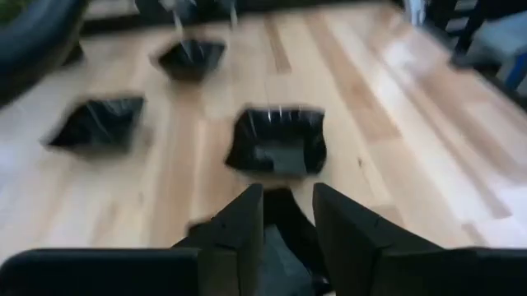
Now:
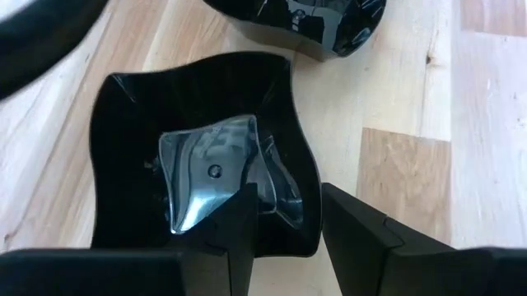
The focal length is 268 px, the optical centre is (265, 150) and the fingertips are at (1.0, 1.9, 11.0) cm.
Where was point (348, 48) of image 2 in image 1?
[316, 168]
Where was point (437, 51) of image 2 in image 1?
[362, 156]
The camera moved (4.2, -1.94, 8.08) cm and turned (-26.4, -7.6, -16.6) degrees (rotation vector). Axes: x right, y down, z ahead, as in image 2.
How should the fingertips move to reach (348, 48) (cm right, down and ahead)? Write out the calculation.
Match in image 1: (316, 168)
Lens distortion: small
Without the rotation = (316, 168) rotated by (26.4, 7.6, 16.6) degrees = (370, 61)
Parallax in x = 370 − 348 = 22 px
Pixels from centre = 370 − 265 = 105 px
Depth = (focal length × move right − pixels from centre × move ahead) / parallax = (268 × 4.2 − 105 × 8.08) / 22 = (1125.6 − 848.4) / 22 = 277.2 / 22 = 12.6 cm
Right of the camera = (x − centre x) × depth / focal length = (348 − 265) × 12.6 / 268 = 3.9 cm
Down from the camera = (y − centre y) × depth / focal length = (48 − 150) × 12.6 / 268 = -4.8 cm
From the fingertips = (right, down, depth) − fingertips = (3.9, -4.8, 12.6) − (1.0, 1.9, 11.0) = (2.9, -6.7, 1.6) cm
If I closed now, would that point be between the fingertips? no
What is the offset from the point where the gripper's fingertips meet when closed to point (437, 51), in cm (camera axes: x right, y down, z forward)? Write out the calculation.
Match in image 1: (362, 156)
Lens distortion: small, but the point shifts too little to triangulate reliably
Estimated depth ≈ 15.1 cm
Right of the camera ≈ 9.9 cm
Down from the camera ≈ -5.7 cm
From the fingertips = (right, down, depth) − fingertips = (9.9, -5.7, 15.1) − (1.0, 1.9, 11.0) = (8.9, -7.6, 4.1) cm
If I closed now, would that point be between the fingertips? no
